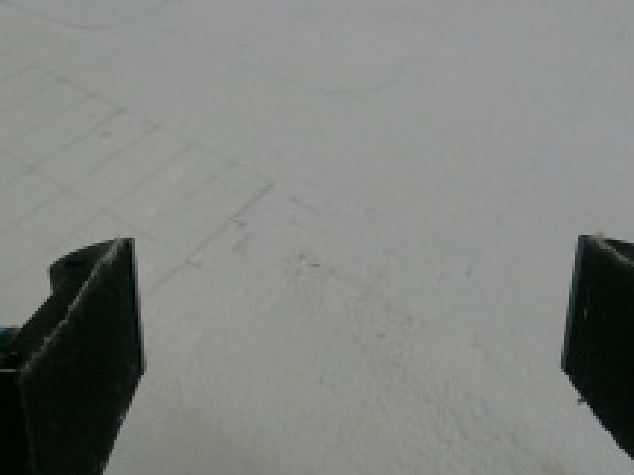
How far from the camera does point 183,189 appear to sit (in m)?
0.233

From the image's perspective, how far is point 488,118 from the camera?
10.74 inches

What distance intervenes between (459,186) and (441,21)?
0.423 ft

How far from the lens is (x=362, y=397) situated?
17.6cm

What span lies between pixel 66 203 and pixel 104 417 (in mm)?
153

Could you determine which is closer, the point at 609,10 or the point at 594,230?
the point at 594,230

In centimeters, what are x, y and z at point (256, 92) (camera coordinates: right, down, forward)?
(-2.6, -6.3, 27.9)

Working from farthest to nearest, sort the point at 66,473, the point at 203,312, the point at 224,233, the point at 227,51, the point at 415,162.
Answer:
the point at 227,51
the point at 415,162
the point at 224,233
the point at 203,312
the point at 66,473

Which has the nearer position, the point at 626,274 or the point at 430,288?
the point at 626,274

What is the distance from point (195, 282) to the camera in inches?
7.95

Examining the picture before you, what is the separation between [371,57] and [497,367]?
173 mm

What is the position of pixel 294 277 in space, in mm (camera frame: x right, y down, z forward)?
(-7, 13, 206)

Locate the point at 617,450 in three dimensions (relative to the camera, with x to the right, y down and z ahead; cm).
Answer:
(7.9, 5.6, 17.0)

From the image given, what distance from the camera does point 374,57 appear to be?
0.999 ft

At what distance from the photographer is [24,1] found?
1.080ft

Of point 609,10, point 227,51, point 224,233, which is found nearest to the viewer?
point 224,233

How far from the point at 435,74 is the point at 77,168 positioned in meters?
0.163

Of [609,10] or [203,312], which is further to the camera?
[609,10]

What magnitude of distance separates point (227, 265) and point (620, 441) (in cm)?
13.8

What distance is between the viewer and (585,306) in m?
0.100

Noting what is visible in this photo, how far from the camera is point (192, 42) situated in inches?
12.05

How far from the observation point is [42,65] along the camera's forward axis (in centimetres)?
28.7

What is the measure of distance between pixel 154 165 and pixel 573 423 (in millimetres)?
167
